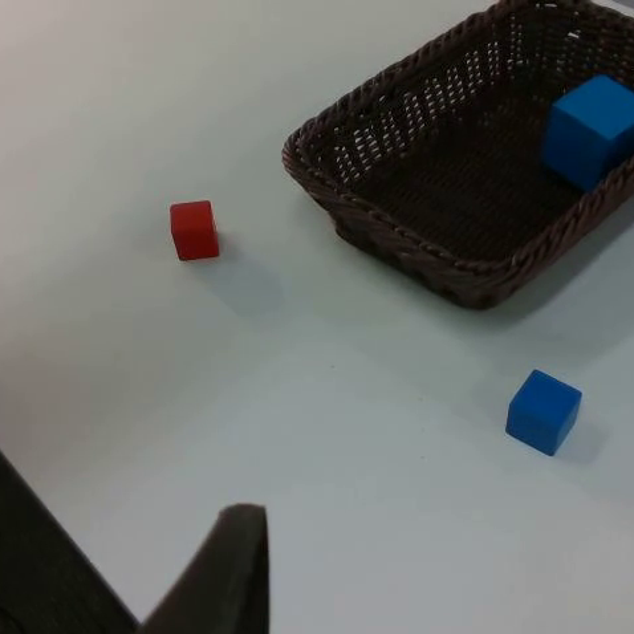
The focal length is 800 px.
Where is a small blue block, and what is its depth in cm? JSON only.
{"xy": [545, 405], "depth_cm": 44.2}
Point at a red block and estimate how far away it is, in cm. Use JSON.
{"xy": [191, 219], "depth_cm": 57.6}
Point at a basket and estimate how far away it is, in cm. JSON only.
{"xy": [425, 169], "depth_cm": 62.2}
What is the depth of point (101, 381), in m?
0.522
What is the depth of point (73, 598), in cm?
125.4
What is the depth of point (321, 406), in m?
0.496
